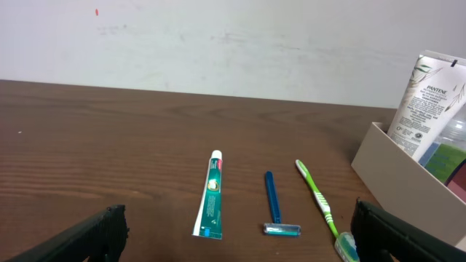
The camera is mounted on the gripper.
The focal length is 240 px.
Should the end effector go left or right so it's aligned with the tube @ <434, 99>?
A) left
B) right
B) right

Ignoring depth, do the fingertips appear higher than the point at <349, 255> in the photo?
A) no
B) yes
B) yes

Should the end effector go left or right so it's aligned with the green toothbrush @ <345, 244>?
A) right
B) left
A) right

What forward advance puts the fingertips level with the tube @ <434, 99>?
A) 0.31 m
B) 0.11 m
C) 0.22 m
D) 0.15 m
C) 0.22 m

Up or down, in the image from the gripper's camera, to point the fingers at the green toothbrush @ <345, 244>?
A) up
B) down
B) down

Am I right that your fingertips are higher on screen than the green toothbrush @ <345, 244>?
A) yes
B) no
A) yes

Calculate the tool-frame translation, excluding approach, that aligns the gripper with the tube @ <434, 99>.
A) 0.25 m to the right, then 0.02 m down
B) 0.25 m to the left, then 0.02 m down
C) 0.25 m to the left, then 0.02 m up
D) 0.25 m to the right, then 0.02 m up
A) 0.25 m to the right, then 0.02 m down

